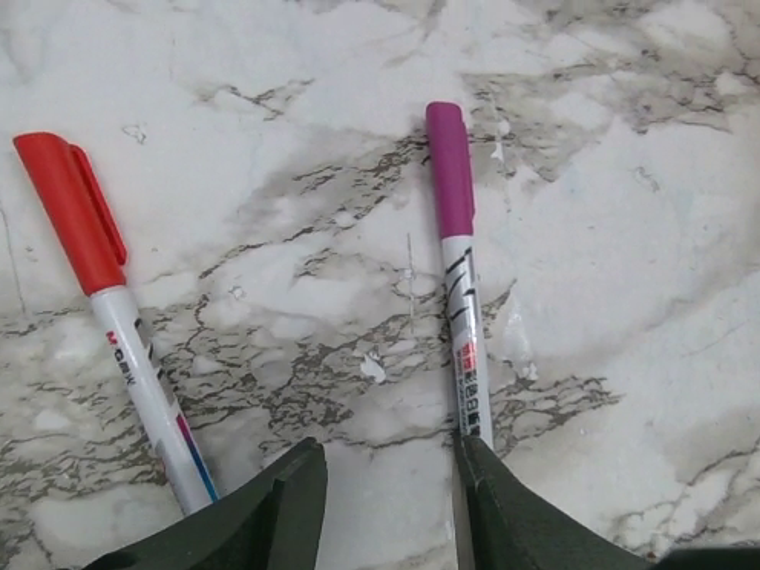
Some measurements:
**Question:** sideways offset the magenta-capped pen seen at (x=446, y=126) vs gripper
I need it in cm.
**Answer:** Right: 1.7 cm.

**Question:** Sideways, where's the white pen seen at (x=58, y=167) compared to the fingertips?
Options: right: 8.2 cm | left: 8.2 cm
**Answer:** left: 8.2 cm

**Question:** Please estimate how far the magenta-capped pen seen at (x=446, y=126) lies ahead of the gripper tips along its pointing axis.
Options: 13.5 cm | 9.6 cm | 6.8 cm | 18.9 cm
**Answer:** 9.6 cm

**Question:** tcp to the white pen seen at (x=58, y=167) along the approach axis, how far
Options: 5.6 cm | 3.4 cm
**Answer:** 5.6 cm

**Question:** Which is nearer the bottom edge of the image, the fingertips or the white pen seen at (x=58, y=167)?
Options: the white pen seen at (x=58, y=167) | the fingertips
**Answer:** the fingertips

